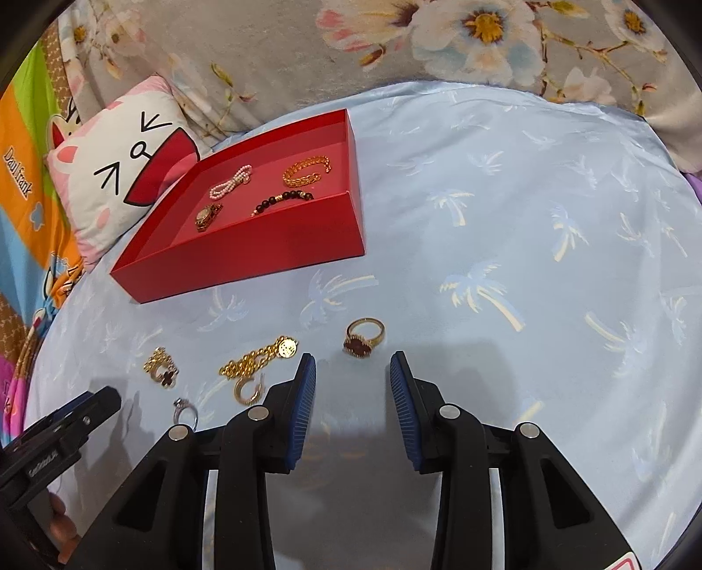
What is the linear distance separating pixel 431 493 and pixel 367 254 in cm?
14.8

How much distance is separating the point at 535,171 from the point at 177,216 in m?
0.413

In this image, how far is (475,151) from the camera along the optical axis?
0.236 meters

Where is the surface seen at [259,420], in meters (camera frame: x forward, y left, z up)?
(0.074, 0.029, -0.039)

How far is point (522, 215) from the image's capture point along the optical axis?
17.0cm

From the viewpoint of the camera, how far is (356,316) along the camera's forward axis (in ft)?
0.505

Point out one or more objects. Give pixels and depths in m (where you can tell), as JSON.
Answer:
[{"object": "red tray", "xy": [246, 250], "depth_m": 0.175}, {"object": "hoop", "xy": [238, 391]}, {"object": "blue sheet", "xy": [527, 262], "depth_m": 0.146}, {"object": "black clover", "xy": [161, 365], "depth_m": 0.162}, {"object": "red-stone gold ring", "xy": [364, 338]}, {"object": "silver ring", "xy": [181, 406]}]

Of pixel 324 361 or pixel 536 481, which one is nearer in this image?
pixel 536 481

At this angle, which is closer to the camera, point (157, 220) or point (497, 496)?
point (497, 496)

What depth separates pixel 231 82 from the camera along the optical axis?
0.371m

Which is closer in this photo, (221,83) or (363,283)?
(363,283)

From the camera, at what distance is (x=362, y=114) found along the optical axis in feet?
1.117

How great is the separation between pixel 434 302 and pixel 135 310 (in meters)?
0.281

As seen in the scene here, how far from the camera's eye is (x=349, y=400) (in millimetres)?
124

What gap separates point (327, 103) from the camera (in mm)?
391

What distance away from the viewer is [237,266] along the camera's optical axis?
18.7 cm

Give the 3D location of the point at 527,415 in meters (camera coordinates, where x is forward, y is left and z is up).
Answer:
(0.096, -0.079, -0.055)

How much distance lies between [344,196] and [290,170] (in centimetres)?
18.5
